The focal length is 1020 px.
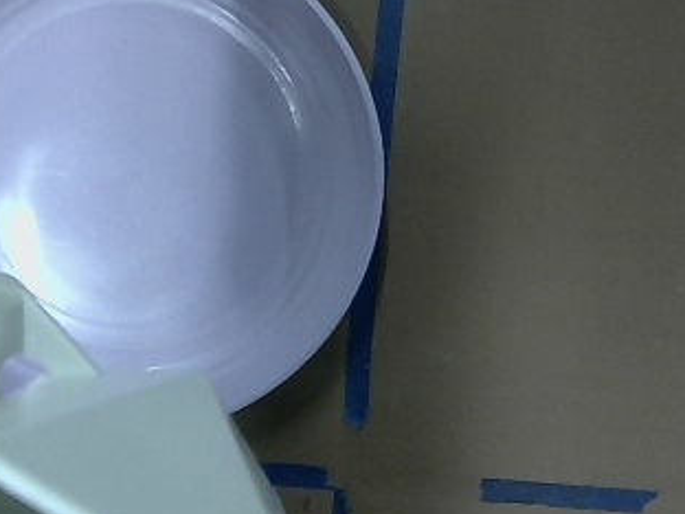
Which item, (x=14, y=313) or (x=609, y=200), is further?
(x=609, y=200)

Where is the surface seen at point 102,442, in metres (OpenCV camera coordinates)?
(-0.034, 0.027, 0.143)

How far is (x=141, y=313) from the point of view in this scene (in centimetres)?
40.6

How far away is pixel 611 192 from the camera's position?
0.430m

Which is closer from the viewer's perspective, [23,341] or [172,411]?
[172,411]

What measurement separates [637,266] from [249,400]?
0.556 feet

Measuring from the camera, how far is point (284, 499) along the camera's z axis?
0.429 metres

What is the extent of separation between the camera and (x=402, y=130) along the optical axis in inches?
16.35

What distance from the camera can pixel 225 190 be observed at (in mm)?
404

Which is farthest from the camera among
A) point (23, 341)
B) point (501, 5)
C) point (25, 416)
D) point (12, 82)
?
point (501, 5)

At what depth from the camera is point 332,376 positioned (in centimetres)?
42.5

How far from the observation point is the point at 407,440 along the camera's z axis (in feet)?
1.420

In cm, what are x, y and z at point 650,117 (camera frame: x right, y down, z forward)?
(12.4, -5.7, 42.8)

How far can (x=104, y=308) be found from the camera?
1.327 feet

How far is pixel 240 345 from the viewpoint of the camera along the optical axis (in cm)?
40.9

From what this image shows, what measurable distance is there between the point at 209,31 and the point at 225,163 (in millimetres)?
52

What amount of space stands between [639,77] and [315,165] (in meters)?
0.137

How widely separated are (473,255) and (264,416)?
0.356 feet

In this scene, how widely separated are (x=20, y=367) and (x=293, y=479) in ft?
0.783

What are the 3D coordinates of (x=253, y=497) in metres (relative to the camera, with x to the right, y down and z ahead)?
(-0.014, 0.037, 0.156)

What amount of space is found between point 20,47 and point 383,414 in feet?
0.689

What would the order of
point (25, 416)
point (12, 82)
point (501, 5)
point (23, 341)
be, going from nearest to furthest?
1. point (25, 416)
2. point (23, 341)
3. point (12, 82)
4. point (501, 5)
